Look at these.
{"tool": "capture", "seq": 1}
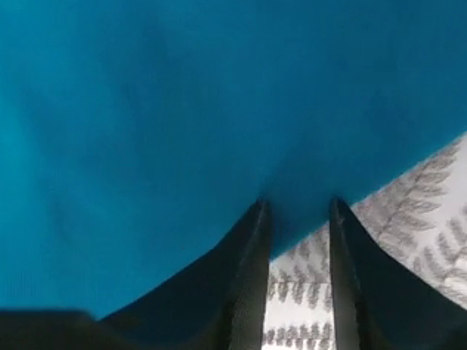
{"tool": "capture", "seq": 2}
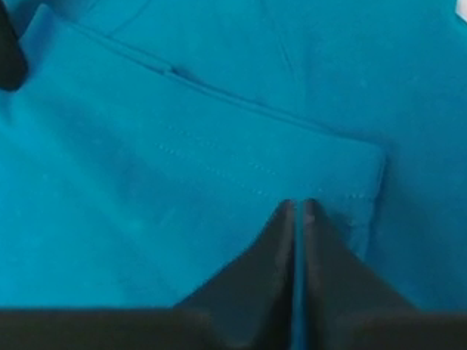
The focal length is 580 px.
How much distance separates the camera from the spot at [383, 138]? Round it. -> Roughly 17 cm
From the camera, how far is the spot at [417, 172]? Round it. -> Roughly 16 cm
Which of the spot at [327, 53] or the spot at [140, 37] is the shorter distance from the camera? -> The spot at [327, 53]
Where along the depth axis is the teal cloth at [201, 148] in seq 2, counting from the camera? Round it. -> Roughly 19 cm
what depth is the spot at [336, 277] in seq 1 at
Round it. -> Roughly 13 cm
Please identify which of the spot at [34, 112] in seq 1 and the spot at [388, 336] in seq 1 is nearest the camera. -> The spot at [388, 336] in seq 1
